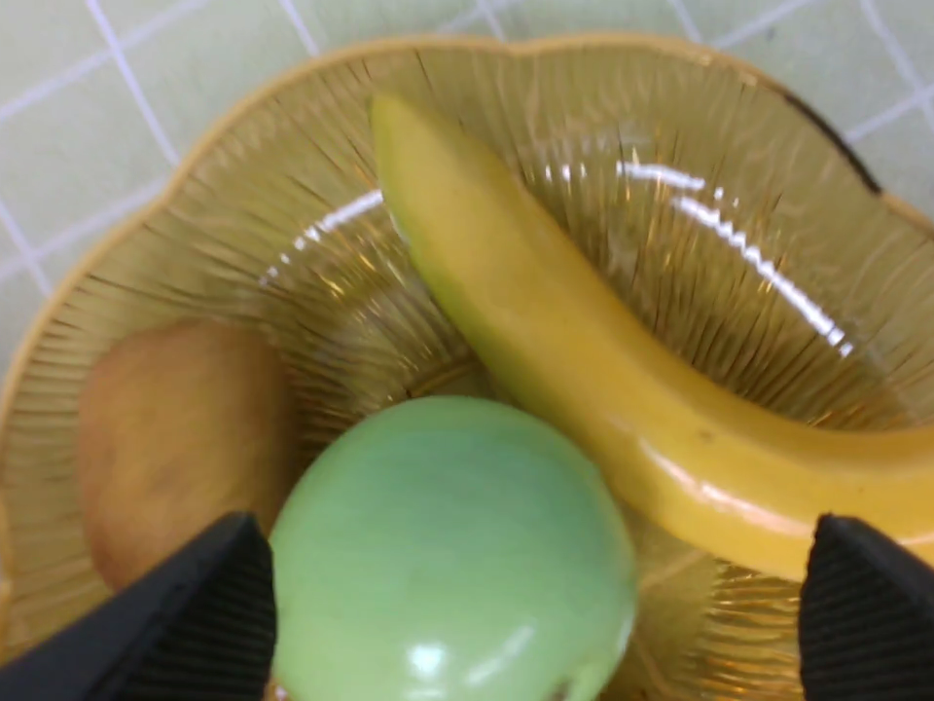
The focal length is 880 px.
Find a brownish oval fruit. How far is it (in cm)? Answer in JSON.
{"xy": [174, 429], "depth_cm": 19.3}
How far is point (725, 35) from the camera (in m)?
0.257
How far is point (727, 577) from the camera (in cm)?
23.7
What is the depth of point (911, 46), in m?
0.254
